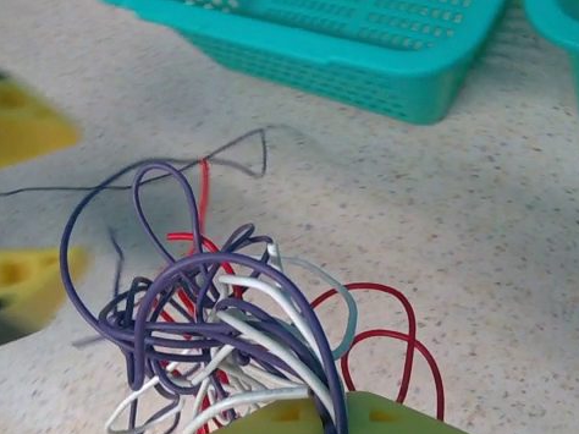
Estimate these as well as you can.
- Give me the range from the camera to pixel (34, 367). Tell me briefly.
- About 13.6 inches from the camera.
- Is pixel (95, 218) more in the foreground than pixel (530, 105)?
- No.
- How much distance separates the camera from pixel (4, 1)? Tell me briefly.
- Looks like 22.2 inches.
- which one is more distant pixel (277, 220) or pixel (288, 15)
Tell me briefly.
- Pixel (288, 15) is deeper.
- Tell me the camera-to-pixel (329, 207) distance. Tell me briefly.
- 12.5 inches, roughly.
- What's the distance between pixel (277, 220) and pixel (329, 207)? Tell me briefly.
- approx 1.4 inches
